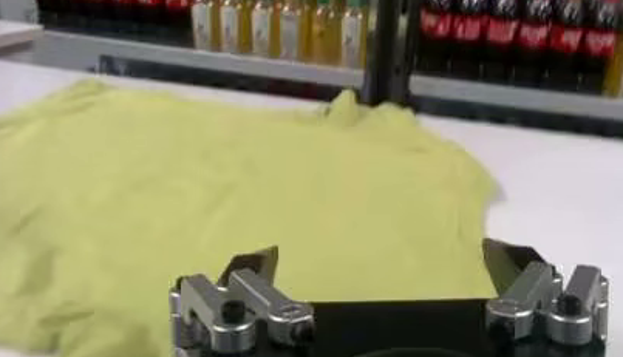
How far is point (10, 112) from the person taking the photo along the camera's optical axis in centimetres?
50.8

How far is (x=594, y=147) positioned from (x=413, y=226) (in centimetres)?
21.9

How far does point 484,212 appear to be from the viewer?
1.170ft

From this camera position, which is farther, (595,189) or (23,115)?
(23,115)

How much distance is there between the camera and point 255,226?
13.83 inches

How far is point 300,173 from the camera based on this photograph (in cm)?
40.7

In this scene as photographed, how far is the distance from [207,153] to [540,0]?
567 mm

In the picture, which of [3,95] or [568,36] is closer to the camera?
[3,95]

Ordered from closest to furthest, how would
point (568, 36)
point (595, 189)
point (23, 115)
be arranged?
point (595, 189)
point (23, 115)
point (568, 36)

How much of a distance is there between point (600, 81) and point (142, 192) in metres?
0.696

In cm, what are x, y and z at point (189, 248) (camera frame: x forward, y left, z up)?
(33.3, 7.5, -4.3)

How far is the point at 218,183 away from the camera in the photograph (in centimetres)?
39.8

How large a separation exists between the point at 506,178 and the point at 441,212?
79 mm

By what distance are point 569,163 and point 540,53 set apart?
1.315 ft

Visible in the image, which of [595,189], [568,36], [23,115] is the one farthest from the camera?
[568,36]

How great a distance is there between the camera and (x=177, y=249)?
1.088 feet

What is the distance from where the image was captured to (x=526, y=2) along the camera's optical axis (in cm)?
72.9

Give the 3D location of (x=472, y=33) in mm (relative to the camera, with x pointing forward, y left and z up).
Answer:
(754, -248, 224)

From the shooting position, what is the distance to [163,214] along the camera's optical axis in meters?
0.365

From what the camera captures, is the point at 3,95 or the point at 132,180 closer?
the point at 132,180

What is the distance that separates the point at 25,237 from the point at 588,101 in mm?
732

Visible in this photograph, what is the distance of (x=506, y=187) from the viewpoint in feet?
1.255

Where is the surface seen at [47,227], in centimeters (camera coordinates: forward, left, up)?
(34.9, 16.8, -3.1)
